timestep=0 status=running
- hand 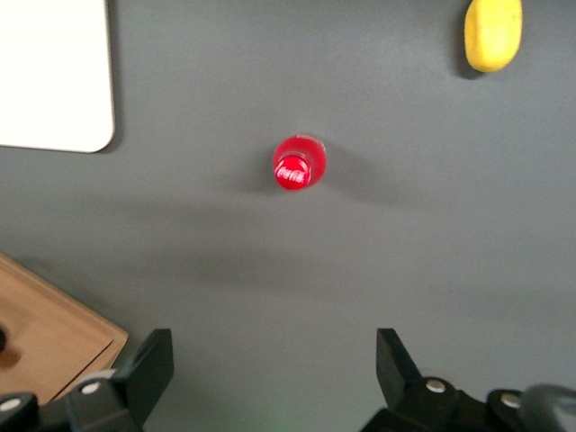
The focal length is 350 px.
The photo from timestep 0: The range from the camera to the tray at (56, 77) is 43.0 centimetres.
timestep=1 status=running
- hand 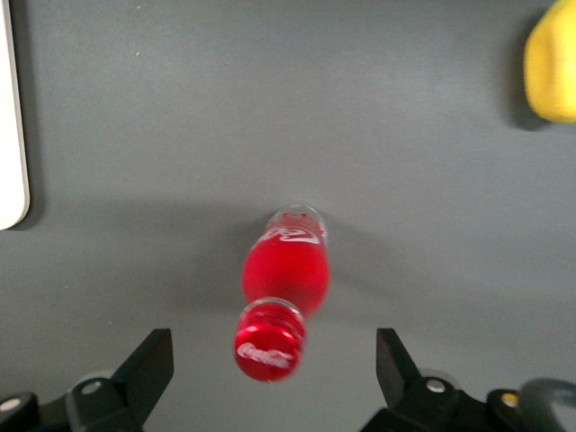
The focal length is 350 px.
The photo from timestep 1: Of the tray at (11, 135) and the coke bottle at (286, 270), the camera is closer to the coke bottle.
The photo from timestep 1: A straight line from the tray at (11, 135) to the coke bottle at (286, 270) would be 29.4 centimetres long.
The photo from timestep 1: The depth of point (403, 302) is 31.7 centimetres.
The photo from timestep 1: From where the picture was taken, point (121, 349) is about 34.5 centimetres away.
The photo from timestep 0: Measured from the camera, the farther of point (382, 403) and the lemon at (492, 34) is point (382, 403).
